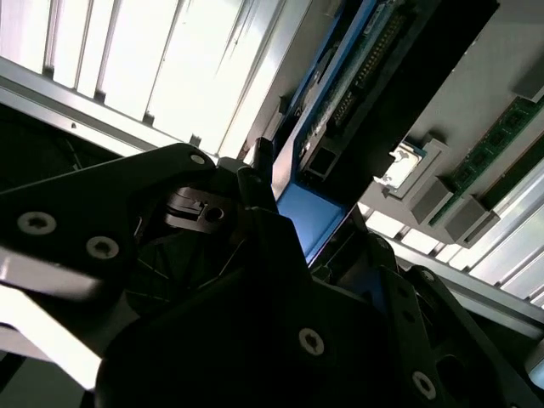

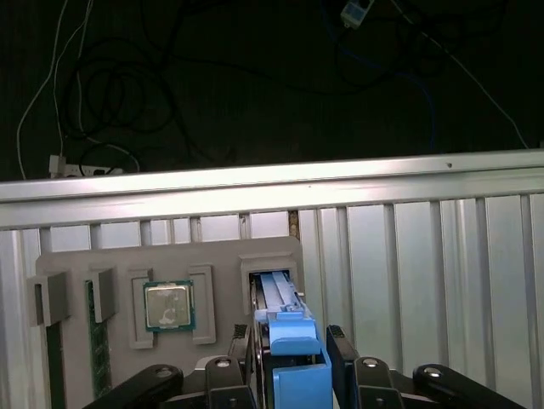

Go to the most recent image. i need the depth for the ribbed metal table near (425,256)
11.0 inches
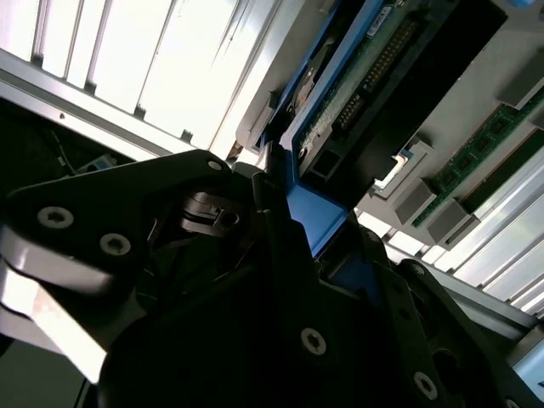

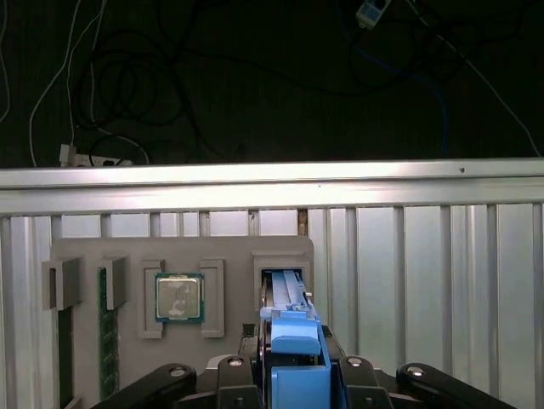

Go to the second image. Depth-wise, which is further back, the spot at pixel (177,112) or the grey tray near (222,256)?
the spot at pixel (177,112)
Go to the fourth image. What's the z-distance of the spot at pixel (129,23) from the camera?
42.6 inches
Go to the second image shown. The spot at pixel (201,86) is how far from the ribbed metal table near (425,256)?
38.6 inches
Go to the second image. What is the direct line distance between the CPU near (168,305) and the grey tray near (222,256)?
2.1 inches
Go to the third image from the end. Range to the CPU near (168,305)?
9.8 inches
